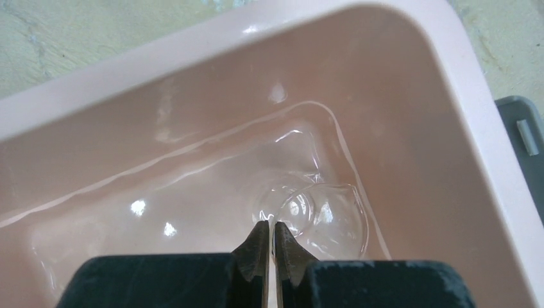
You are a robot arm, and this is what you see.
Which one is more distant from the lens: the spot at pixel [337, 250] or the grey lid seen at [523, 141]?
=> The spot at pixel [337, 250].
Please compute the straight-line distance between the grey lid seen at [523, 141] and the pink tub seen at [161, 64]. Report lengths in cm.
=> 12.4 cm.
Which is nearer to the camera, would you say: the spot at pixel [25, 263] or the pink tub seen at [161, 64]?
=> The pink tub seen at [161, 64].
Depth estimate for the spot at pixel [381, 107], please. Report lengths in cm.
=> 12.5 cm.
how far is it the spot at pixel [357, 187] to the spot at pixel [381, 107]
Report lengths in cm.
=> 10.1 cm.
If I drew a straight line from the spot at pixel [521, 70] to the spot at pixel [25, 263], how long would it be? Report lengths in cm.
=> 43.1 cm.
